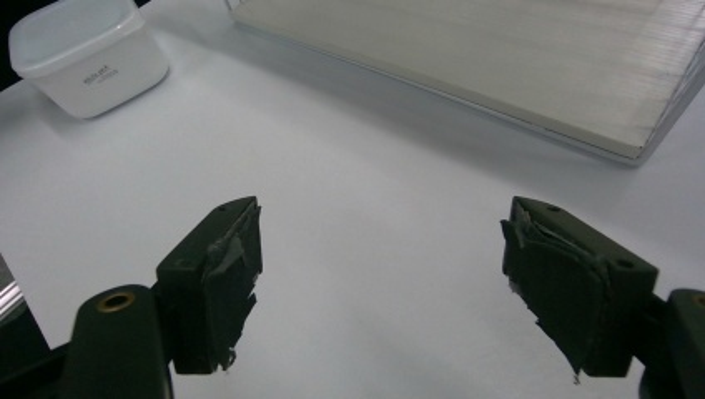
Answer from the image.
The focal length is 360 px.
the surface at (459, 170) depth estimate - 23.5 centimetres
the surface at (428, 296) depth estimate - 19.4 centimetres
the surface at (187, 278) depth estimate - 6.6 centimetres
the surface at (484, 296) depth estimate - 18.8 centimetres
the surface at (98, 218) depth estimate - 27.2 centimetres
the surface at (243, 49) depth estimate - 36.5 centimetres
